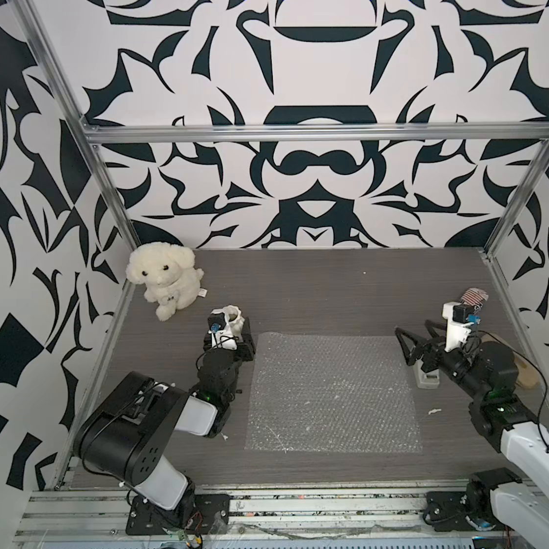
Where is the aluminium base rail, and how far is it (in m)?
(255, 527), 0.745 m
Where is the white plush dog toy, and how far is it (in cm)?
(168, 274), 95.0 cm
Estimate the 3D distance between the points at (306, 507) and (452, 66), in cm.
101.5
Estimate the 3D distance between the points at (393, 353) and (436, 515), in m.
0.371
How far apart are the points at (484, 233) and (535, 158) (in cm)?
27.6
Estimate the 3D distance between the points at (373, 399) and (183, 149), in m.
0.811
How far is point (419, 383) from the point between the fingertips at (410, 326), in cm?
20.1
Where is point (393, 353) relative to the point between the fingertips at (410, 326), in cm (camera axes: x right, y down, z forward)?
1.0, 8.9, 18.1
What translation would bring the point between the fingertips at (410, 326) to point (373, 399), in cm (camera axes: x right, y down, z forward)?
-5.9, 18.8, 10.2
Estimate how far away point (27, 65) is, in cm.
77.3
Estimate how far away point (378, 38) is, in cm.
79.6
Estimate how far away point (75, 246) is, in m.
0.956
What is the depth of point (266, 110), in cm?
92.4
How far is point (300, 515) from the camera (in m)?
0.767
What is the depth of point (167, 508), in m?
0.621
